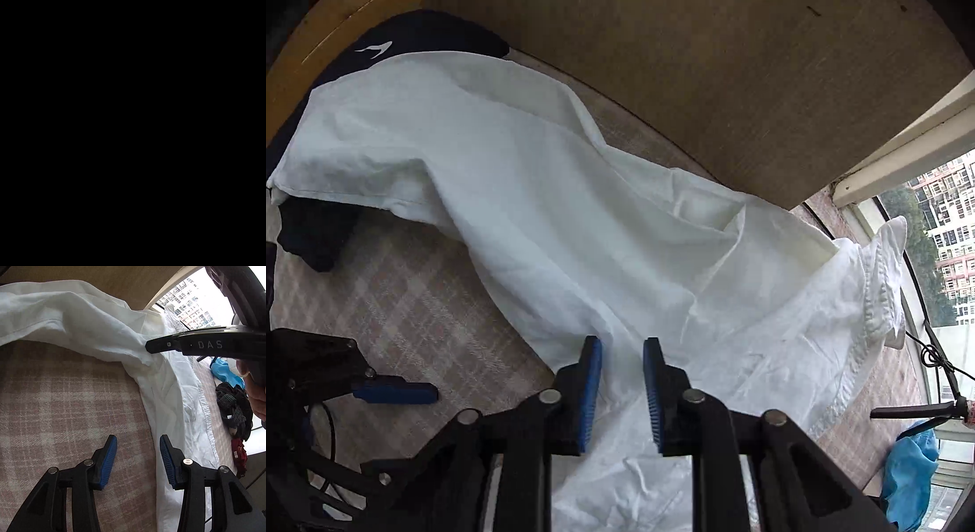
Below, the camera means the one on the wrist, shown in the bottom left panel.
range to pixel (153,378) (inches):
6.6
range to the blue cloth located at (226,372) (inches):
19.0
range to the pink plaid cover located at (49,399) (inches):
4.0
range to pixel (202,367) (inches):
17.4
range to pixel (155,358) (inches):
6.3
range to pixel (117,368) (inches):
6.6
